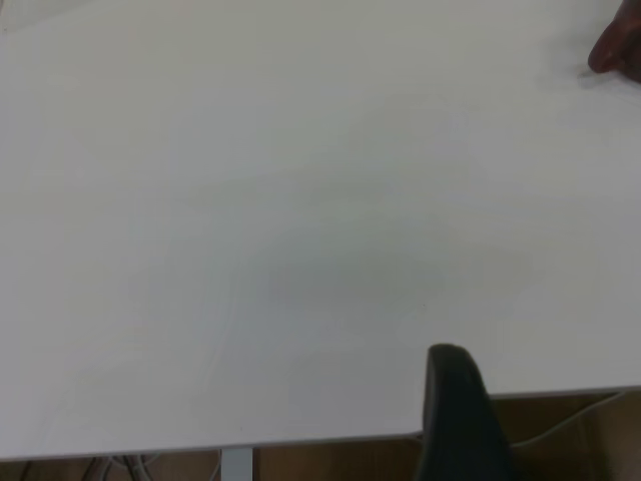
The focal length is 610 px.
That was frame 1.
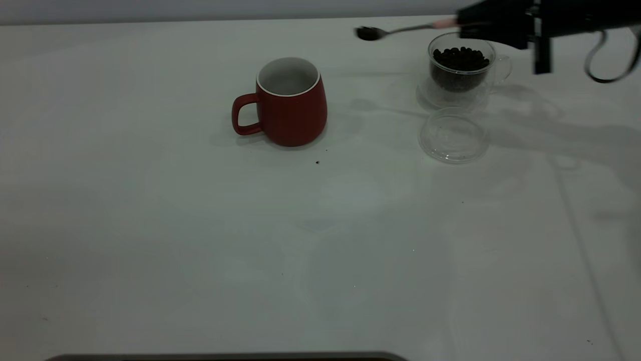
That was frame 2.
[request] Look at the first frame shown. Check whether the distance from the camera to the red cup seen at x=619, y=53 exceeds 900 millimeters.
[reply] No
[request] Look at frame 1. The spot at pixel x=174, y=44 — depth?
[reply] ~622 millimeters
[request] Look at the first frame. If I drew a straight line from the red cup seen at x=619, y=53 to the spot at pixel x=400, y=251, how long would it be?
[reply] ~255 millimeters
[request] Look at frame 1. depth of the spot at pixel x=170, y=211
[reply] ~539 millimeters
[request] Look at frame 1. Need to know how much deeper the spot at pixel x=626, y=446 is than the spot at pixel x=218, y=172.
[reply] ~470 millimeters
